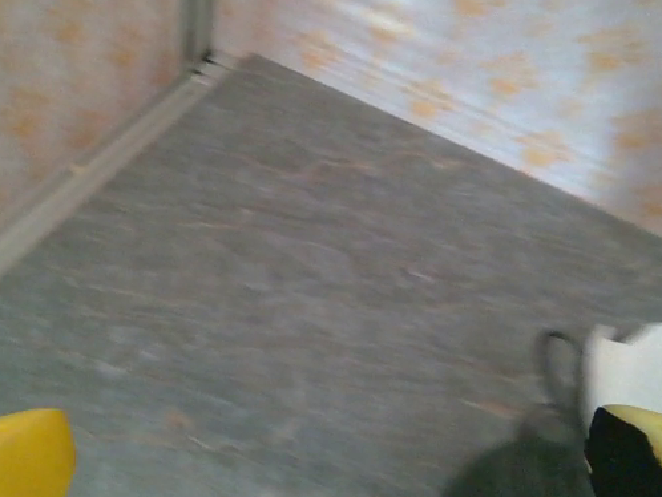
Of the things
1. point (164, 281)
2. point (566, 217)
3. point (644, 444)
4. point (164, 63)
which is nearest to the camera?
point (644, 444)

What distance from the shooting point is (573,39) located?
0.503 meters

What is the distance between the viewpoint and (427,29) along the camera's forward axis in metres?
0.548

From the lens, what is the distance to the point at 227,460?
0.340 metres

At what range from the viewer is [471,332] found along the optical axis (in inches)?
17.77

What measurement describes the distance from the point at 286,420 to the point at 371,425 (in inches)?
2.45

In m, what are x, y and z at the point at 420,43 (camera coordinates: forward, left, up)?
(0.560, -0.096, 0.221)

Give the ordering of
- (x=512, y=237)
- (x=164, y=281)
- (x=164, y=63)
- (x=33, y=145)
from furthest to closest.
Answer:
(x=164, y=63) > (x=512, y=237) > (x=33, y=145) > (x=164, y=281)

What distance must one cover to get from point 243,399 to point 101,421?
0.306 ft

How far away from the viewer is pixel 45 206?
44.1 cm

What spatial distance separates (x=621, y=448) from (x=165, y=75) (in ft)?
2.138

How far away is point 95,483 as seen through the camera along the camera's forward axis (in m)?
0.314

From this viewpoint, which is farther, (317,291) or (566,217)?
(566,217)

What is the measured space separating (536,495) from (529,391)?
0.172m

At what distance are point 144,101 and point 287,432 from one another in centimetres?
42.8

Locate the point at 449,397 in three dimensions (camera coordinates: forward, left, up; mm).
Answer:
(407, -92, -116)

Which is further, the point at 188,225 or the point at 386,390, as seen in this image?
the point at 188,225

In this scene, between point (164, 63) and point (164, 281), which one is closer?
point (164, 281)

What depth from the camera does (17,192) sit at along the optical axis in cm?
48.0

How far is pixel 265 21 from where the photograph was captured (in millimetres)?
611

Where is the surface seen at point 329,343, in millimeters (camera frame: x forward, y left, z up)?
(412, 2, -75)

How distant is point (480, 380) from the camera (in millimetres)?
424

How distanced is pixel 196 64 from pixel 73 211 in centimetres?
29.7
